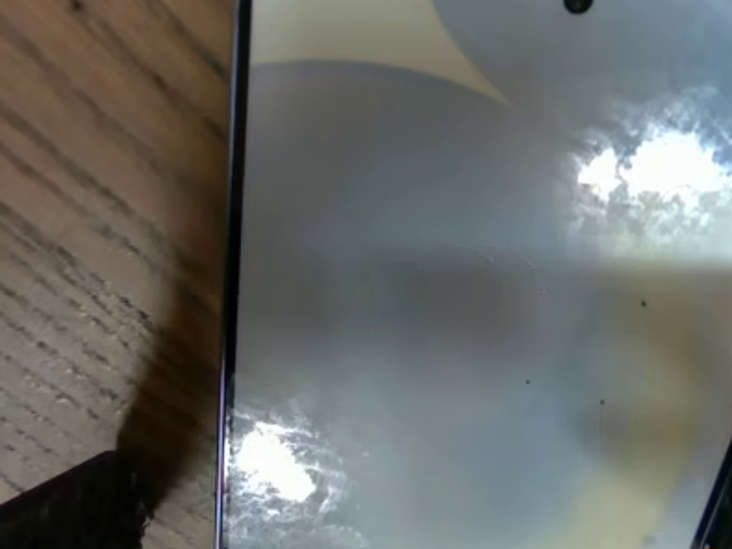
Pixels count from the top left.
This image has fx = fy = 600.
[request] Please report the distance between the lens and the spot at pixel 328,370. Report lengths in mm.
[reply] 92 mm or so.
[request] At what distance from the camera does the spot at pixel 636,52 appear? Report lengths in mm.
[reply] Its depth is about 73 mm.
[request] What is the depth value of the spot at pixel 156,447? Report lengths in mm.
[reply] It's about 101 mm away.
